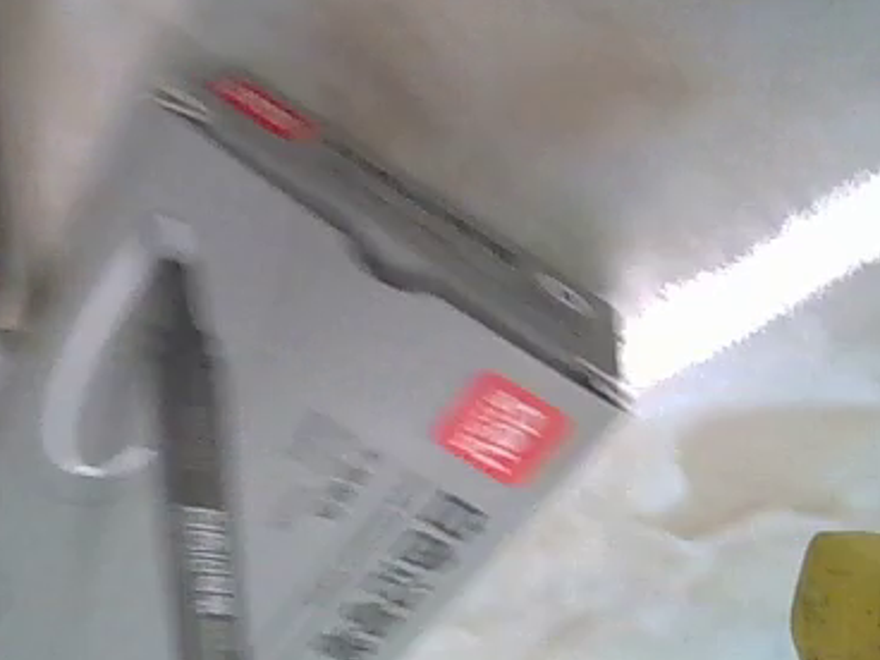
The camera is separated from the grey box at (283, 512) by 15.8 centimetres.
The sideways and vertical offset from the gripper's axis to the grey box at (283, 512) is 0.8 centimetres left and 4.0 centimetres down.
